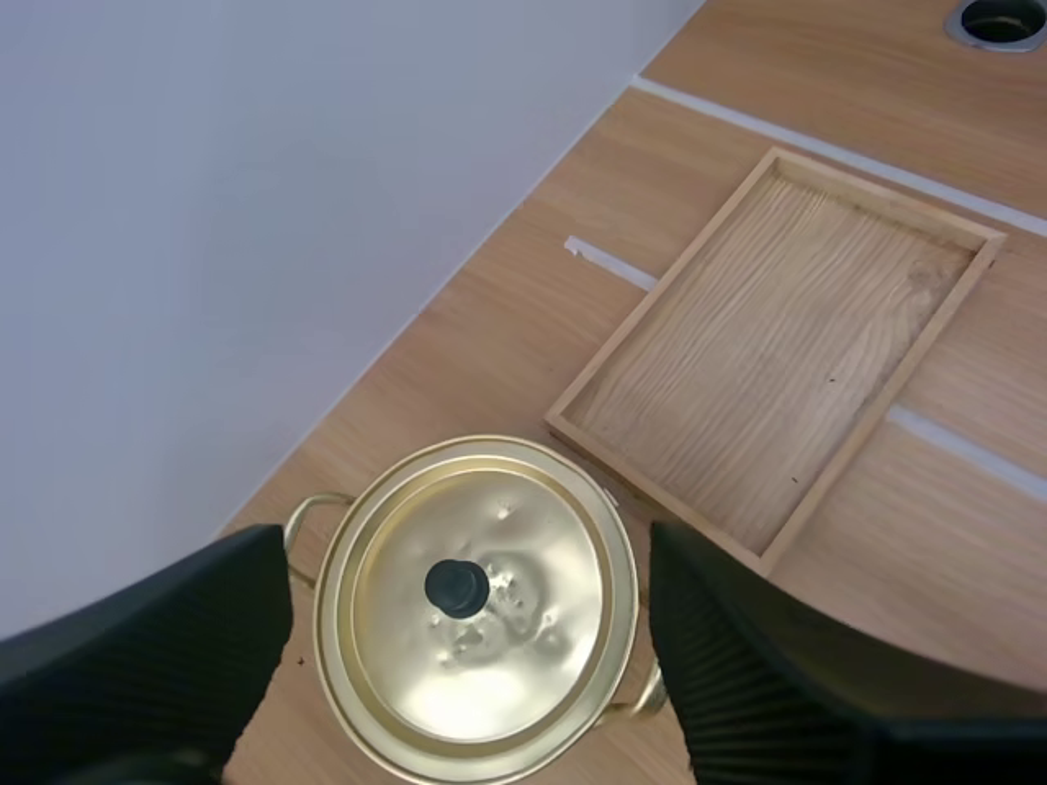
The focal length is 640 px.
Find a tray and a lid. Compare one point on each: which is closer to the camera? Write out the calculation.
Tray: pixel (786, 350), depth ≈ 40.4 cm
Lid: pixel (524, 630), depth ≈ 30.6 cm
Depths: 30.6 < 40.4
Closer: lid
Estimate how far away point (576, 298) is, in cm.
46.7
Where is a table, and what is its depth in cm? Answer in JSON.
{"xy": [966, 491], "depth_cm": 35.3}
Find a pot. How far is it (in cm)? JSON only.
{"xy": [334, 630], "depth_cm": 32.9}
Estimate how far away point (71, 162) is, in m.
0.264
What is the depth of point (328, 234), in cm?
38.8
